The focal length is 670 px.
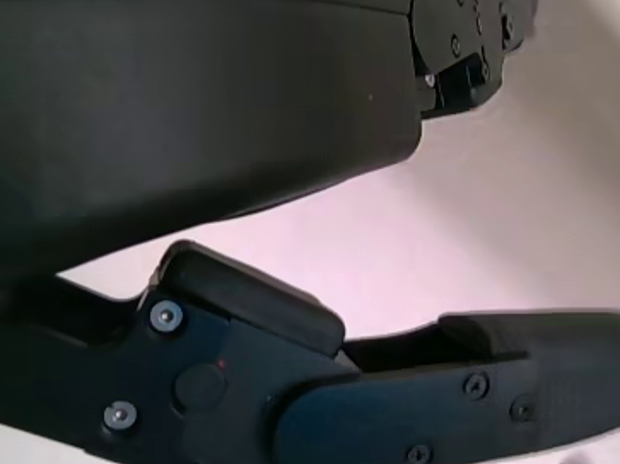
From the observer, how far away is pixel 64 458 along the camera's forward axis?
26.3 centimetres

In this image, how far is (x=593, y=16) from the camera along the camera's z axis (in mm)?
434

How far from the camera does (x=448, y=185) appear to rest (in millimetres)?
510

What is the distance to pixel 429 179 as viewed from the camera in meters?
0.511

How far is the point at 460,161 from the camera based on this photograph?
0.499 m

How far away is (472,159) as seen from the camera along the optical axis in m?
0.496

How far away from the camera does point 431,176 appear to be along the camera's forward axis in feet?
1.674
